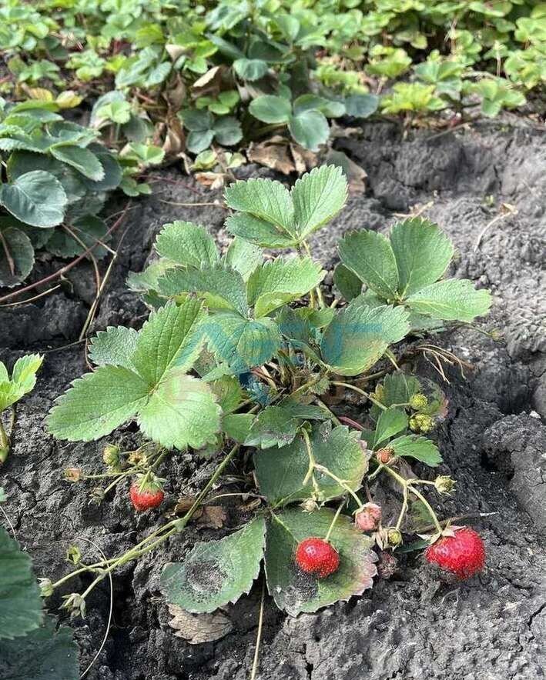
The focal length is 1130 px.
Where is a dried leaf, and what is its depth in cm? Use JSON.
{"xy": [199, 625], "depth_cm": 54.6}
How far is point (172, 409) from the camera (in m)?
0.522
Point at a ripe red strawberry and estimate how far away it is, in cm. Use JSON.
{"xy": [458, 552], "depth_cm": 53.1}
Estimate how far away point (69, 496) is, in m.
0.594
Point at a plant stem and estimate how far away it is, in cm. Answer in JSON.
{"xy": [362, 393], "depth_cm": 60.6}
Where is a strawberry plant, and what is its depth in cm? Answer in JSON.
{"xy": [281, 397], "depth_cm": 59.4}
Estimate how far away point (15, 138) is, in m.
0.729
